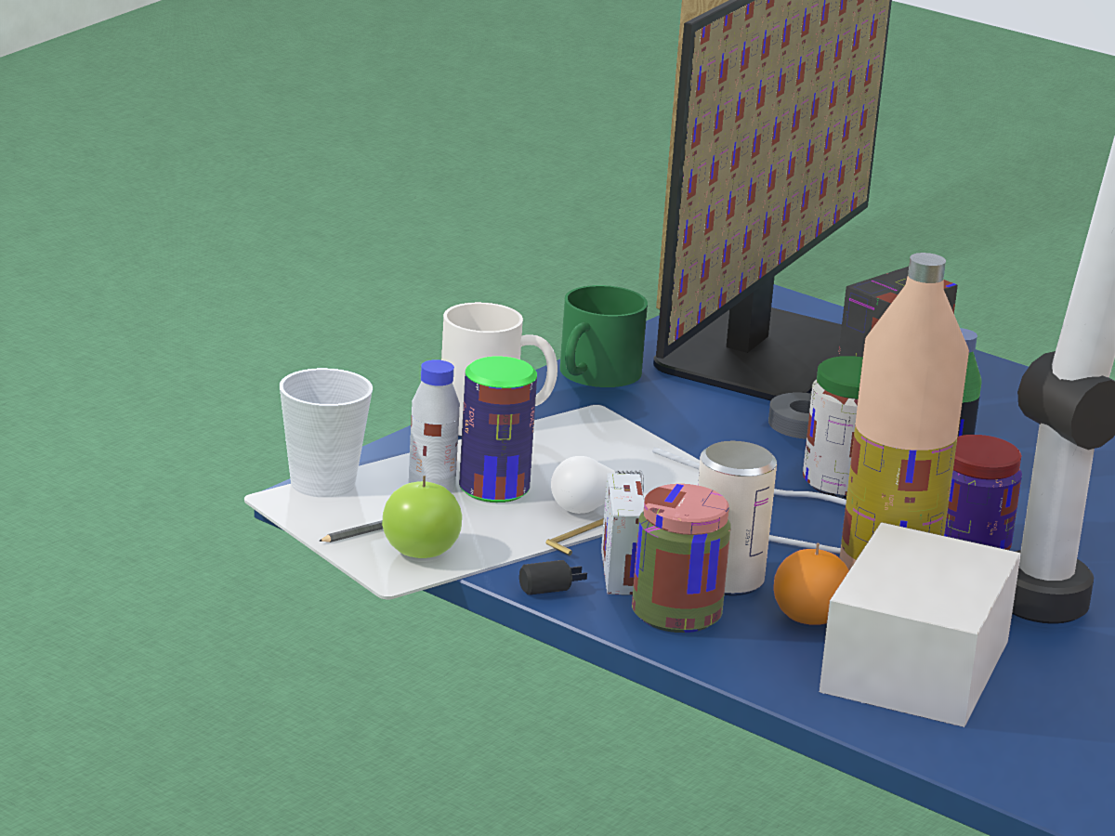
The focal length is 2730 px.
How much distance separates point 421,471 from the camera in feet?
8.240

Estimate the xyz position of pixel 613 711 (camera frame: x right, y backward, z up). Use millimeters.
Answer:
(78, -3798, -408)

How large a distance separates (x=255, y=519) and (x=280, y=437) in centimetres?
31.1

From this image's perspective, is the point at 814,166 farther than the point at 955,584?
Yes

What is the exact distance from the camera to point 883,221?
18.810 ft

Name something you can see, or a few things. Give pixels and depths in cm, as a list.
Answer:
- bottle (907, 413): 229.4 cm
- charger (549, 577): 234.7 cm

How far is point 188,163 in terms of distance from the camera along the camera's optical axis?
18.989 feet

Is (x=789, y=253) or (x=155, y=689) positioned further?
(x=155, y=689)

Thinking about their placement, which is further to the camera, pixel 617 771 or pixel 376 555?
pixel 617 771

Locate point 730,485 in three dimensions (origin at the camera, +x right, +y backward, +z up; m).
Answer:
(0.148, -2.331, -0.058)

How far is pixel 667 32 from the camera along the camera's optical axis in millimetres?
6942

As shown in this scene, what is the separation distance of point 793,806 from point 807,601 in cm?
134.7

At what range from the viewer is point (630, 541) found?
2.345m

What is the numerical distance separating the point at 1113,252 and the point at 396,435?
74.2 cm

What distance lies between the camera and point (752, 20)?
2621mm

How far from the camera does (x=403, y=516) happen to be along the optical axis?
7.758ft

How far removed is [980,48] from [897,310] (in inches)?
190.82

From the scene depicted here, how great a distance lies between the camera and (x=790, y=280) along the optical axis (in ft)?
17.660
